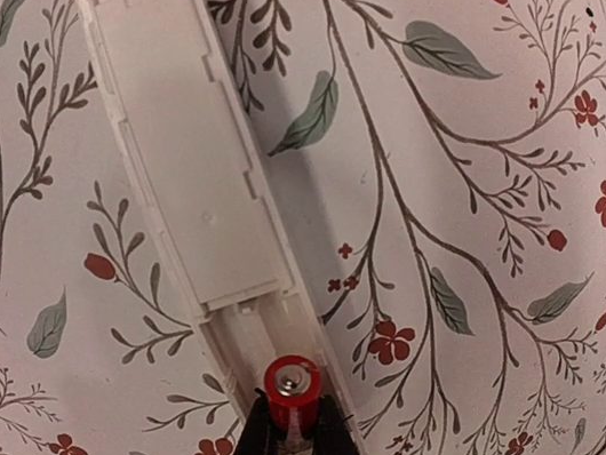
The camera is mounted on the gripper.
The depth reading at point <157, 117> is 7.7 centimetres.
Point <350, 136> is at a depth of 10.3 centimetres.
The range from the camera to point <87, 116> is 9.6 centimetres.
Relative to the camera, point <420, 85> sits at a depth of 10.1 centimetres.
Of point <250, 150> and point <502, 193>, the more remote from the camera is point <502, 193>.
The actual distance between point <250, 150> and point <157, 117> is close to 2.2 centimetres.
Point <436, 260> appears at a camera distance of 11.2 centimetres.
